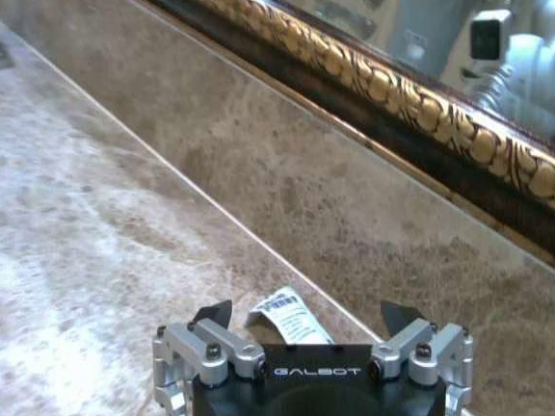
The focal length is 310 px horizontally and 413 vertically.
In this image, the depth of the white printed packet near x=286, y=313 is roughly 25.4 cm.
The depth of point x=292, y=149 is 29.8 cm.
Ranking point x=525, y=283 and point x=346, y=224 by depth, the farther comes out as point x=346, y=224.
